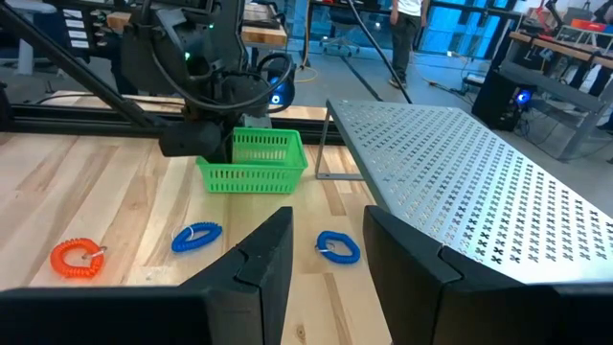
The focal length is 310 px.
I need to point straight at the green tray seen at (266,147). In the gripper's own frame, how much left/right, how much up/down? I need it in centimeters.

7.7 centimeters to the left, 9.0 centimeters down

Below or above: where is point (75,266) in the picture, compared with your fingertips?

Below

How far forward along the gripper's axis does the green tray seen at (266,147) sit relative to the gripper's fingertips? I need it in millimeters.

413 millimeters

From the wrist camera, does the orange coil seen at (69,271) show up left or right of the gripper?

Left

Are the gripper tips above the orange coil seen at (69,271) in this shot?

Yes

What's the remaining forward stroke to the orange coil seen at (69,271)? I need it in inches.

6.3 inches

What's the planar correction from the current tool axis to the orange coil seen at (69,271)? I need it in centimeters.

24.9 centimeters to the left, 14.8 centimeters down

